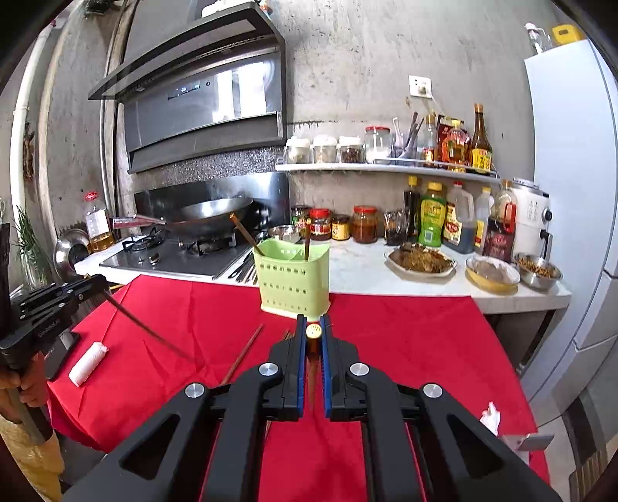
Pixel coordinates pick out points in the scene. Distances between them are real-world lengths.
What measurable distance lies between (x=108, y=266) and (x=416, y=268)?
1.167 m

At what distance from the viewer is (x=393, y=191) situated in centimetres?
84.3

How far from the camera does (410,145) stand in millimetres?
679

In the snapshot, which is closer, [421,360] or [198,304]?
[421,360]

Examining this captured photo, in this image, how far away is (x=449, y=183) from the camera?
0.752 metres

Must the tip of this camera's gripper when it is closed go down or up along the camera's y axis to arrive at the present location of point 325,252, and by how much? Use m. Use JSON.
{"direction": "up", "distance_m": 0.057}

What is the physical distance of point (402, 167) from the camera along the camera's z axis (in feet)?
2.242

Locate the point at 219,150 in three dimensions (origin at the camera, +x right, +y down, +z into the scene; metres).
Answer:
(-0.383, -0.469, 0.847)

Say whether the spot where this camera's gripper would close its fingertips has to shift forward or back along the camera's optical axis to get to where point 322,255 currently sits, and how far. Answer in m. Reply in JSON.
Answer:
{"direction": "forward", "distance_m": 0.300}

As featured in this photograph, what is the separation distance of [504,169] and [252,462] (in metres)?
1.131

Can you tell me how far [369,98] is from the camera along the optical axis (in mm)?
707

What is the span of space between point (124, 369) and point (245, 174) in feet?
2.749

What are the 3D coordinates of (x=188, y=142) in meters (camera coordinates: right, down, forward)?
(-0.551, -0.541, 0.854)

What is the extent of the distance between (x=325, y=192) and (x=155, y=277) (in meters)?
0.687

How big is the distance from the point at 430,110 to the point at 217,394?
0.992 metres

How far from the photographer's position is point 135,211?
1.099 metres

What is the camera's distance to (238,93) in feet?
2.349

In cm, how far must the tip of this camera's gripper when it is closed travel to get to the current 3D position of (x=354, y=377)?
6.3

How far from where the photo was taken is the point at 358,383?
0.216 ft

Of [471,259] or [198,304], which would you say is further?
[471,259]

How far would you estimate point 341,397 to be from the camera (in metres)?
0.062

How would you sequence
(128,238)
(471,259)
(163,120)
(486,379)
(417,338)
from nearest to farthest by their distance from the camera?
(486,379), (417,338), (471,259), (163,120), (128,238)

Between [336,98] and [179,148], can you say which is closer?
[336,98]

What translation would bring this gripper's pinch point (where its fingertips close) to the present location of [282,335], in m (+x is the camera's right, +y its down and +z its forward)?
(-0.057, 0.098, 0.302)

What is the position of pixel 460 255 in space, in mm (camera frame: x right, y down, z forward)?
(536, -29, 742)

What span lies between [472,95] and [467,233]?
574 millimetres

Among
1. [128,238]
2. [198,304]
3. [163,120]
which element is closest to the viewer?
[198,304]
